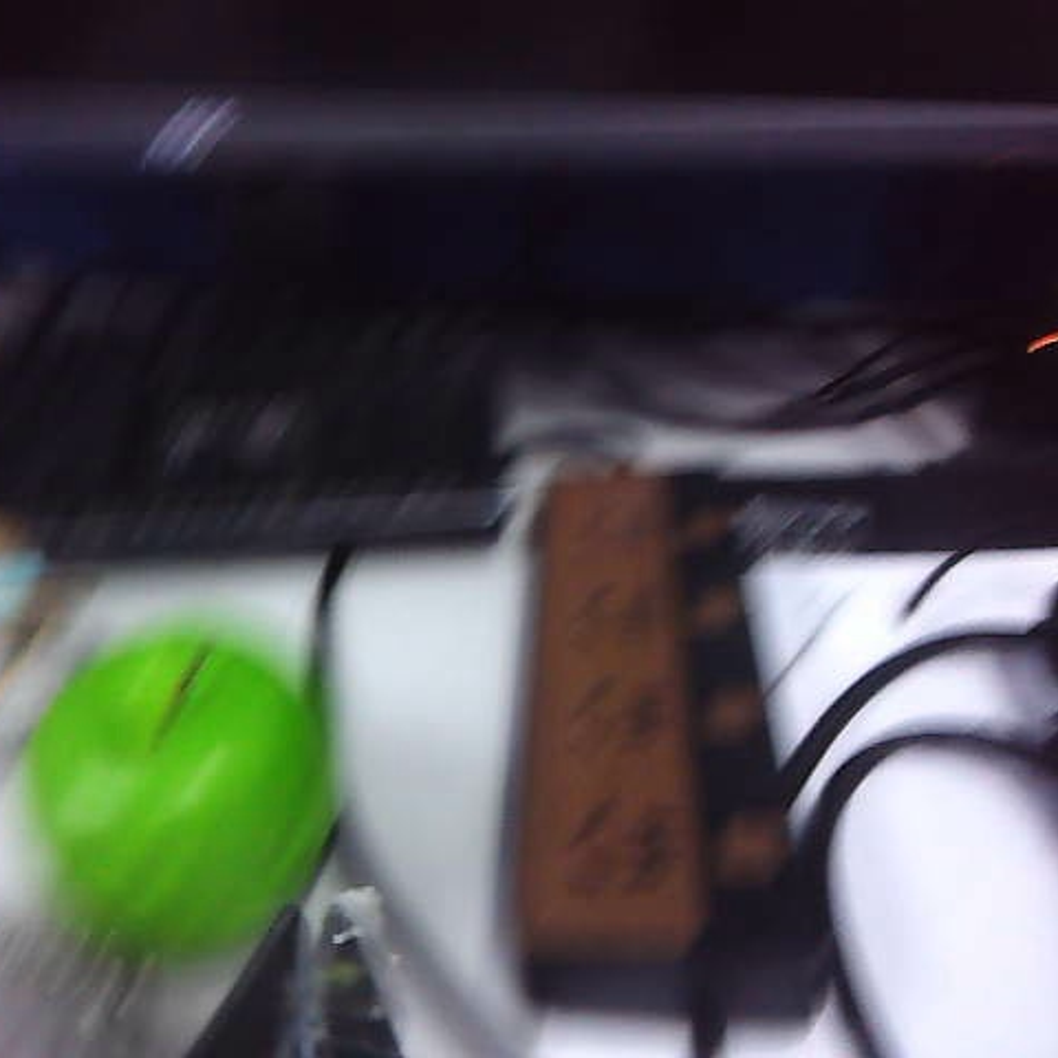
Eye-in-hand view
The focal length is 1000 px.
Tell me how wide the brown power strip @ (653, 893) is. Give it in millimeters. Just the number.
64
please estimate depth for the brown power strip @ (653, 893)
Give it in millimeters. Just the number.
232
